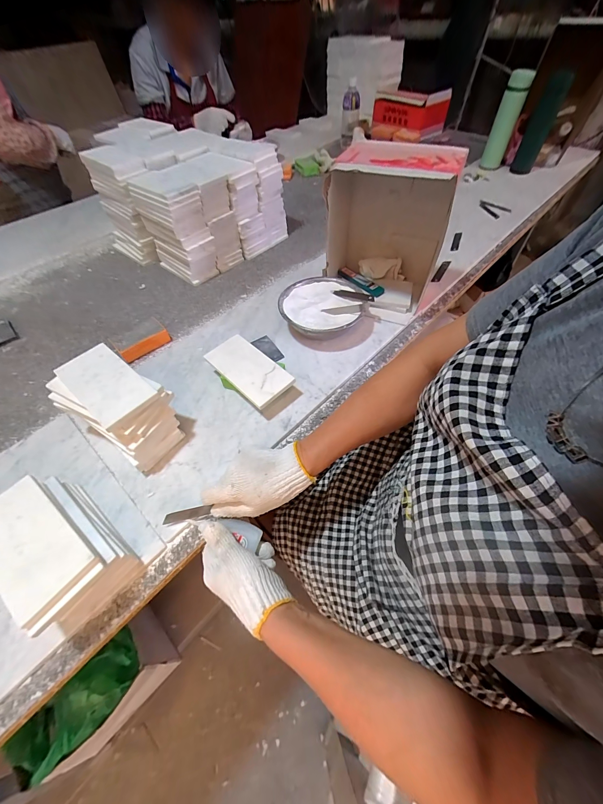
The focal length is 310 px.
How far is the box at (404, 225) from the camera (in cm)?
57.7
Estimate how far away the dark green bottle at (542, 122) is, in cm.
98.5
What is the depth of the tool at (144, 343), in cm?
59.0
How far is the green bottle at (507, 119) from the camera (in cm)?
102.5
